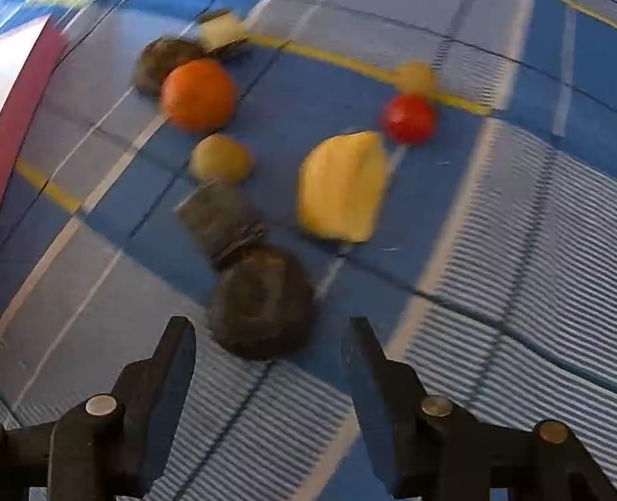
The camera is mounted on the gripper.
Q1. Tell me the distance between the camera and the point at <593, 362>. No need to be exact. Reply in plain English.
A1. It's roughly 15cm from the lens.

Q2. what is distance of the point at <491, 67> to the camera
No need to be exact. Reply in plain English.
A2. 21cm, roughly.

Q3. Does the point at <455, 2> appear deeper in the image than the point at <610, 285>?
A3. yep

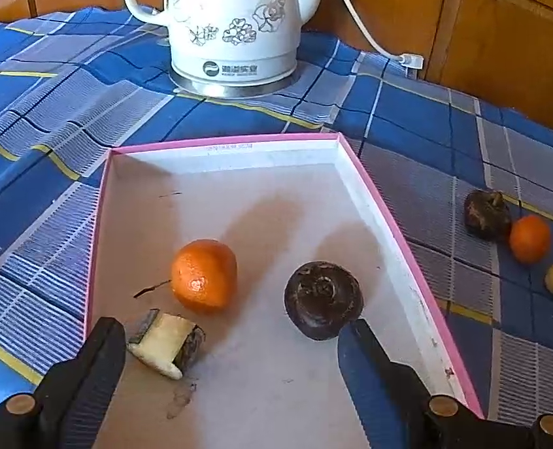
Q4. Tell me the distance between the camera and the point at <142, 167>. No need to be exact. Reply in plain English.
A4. It's roughly 30cm from the lens.

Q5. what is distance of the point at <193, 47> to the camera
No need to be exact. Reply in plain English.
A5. 38cm, roughly.

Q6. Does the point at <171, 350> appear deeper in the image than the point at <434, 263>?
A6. nope

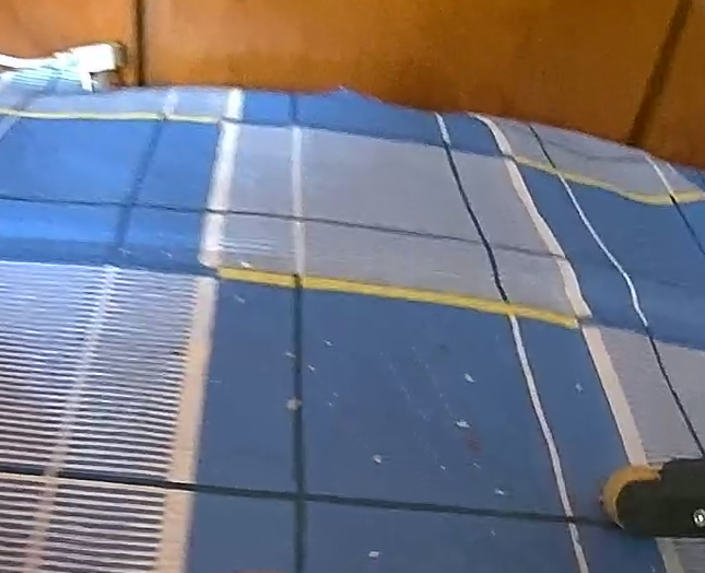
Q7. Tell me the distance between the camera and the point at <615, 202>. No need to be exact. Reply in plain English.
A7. It's roughly 42cm from the lens.

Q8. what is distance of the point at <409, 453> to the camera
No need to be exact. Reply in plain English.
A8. 22cm, roughly.

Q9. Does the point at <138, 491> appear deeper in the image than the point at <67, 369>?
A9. nope

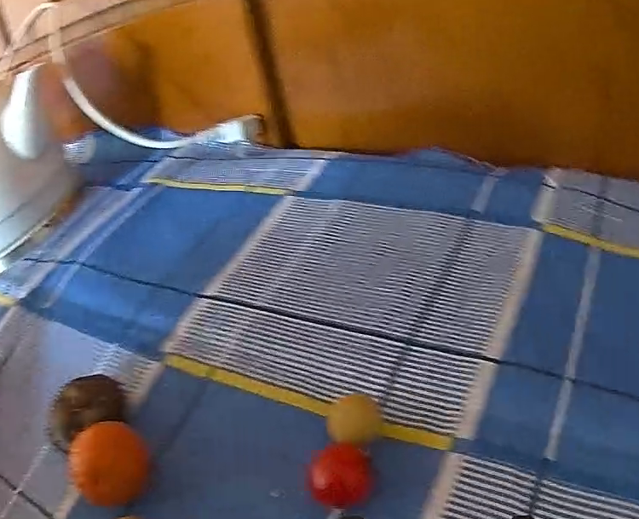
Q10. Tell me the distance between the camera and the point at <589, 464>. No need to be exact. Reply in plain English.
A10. It's roughly 18cm from the lens.

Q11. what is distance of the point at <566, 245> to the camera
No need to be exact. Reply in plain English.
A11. 28cm, roughly.

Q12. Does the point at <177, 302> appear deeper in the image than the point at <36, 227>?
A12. nope

